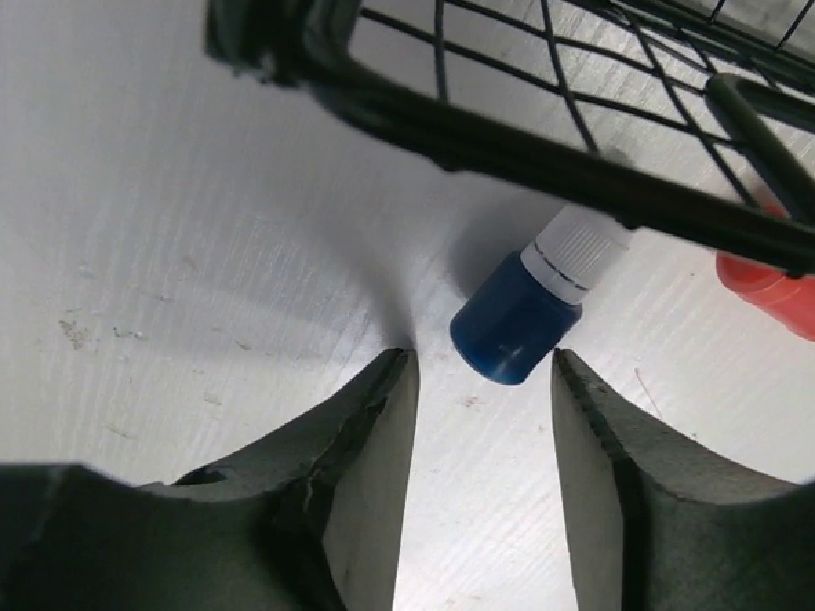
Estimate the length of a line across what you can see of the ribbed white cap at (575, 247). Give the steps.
Physical span ≈ 1.7 cm
Opposite edges: (548, 223), (604, 274)
Apparent span = sqrt((604 - 548)^2 + (274 - 223)^2) = 76 px
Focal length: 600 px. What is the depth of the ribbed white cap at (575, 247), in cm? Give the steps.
Depth = focal length * physical span / apparent span = 600 * 1.7 / 76 = 13.4 cm
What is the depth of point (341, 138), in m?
0.12
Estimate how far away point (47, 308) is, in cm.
13.4
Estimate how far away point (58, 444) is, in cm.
16.4
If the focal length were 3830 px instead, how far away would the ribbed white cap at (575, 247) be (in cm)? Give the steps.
Depth = focal length * physical span / apparent span = 3830 * 1.7 / 76 = 85.7 cm
